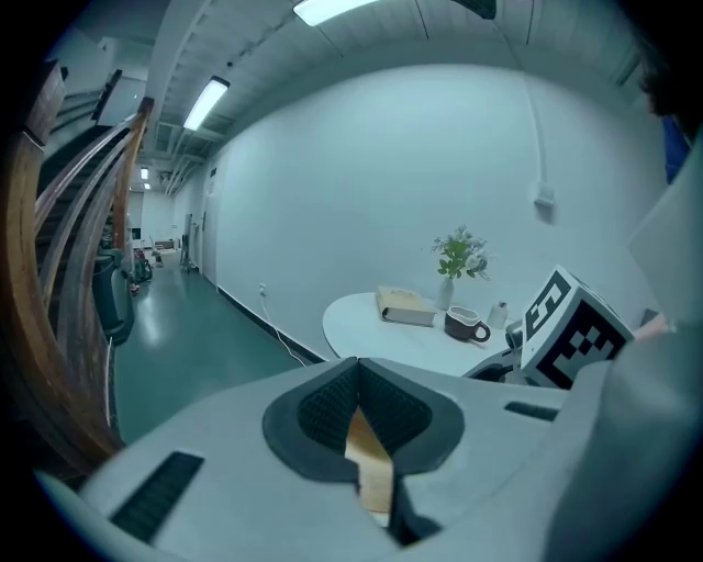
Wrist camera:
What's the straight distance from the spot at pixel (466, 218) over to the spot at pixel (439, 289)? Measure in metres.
Looks like 0.339 m.
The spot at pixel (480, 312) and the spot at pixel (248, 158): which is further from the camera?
The spot at pixel (248, 158) is more distant.
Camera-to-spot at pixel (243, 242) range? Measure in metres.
Estimated at 1.449 m.
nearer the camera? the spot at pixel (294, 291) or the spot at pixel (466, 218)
The spot at pixel (466, 218) sits closer.
